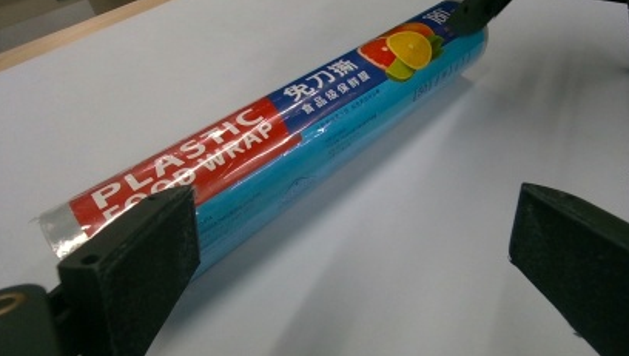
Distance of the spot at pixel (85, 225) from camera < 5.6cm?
no
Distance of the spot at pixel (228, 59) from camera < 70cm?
yes
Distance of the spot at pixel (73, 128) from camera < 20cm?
no
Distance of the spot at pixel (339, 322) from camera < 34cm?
yes
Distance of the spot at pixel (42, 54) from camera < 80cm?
yes
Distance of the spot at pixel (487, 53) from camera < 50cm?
yes
